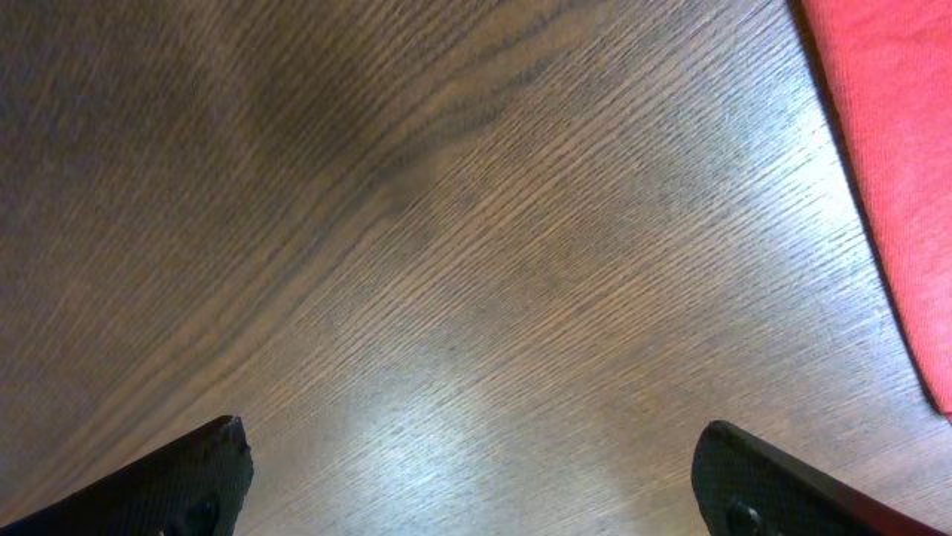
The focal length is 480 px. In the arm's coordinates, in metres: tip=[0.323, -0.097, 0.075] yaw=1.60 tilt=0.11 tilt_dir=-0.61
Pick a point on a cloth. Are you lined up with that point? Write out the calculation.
Cloth: pixel (884, 37)
Where the gripper would land: (489, 245)
Error right in the image ≈ 0.101 m
Error up in the image ≈ 0.067 m
Image right, in the arm's axes = (cos(yaw), sin(yaw)) = (cos(1.60), sin(1.60)) = (-0.029, 1.000)
Image up, in the arm's axes = (-sin(yaw), cos(yaw)) = (-1.000, -0.029)
Move = error right · image right + error up · image up = 0.101 · (-0.029, 1.000) + 0.067 · (-1.000, -0.029) = (-0.070, 0.099) m
Goal = tip + move = (0.323, -0.097) + (-0.070, 0.099) = (0.253, 0.002) m
Length of the move = √((-0.070)² + 0.099²) = 0.121 m
Lined up (within 0.02 m)? 0.121 ≥ 0.02, so no
